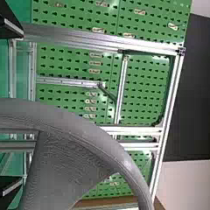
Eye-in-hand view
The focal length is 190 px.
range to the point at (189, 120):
159 cm.
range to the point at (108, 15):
115 cm.
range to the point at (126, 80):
128 cm.
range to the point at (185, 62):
142 cm.
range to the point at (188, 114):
156 cm.
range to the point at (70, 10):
110 cm.
